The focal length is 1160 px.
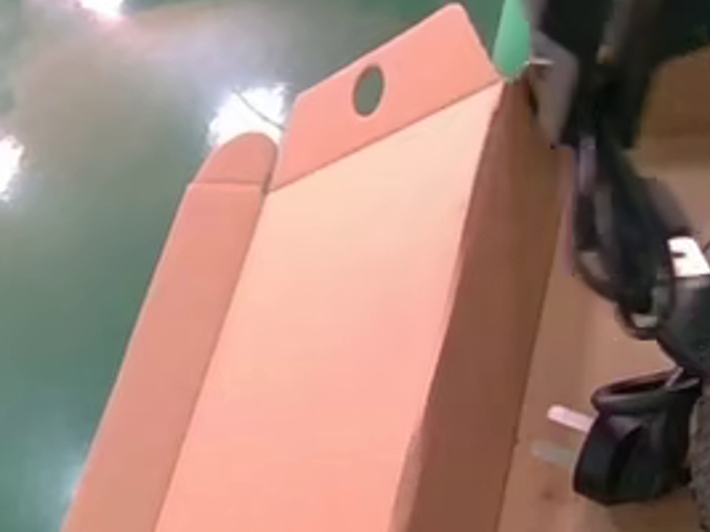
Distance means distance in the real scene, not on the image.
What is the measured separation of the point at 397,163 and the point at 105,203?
1.498 m

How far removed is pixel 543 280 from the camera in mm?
476

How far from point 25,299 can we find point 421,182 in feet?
5.091

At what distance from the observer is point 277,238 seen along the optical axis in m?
0.570

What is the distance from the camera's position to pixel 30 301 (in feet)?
6.366

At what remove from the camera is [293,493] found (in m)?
0.476

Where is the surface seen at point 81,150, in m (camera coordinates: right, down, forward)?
(-0.502, -0.209, 2.091)

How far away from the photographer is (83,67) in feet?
7.320

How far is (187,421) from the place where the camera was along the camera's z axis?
1.797ft

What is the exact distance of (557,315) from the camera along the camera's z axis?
46.7 centimetres

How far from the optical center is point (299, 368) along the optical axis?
20.23 inches

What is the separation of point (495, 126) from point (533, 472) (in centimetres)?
13.7

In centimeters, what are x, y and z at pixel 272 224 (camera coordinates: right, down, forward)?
(-4.2, -2.0, 57.7)

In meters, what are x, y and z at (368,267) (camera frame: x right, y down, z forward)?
(0.005, 0.001, 0.518)

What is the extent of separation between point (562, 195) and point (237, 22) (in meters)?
1.620

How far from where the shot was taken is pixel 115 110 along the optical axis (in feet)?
6.881

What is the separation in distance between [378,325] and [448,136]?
0.093m
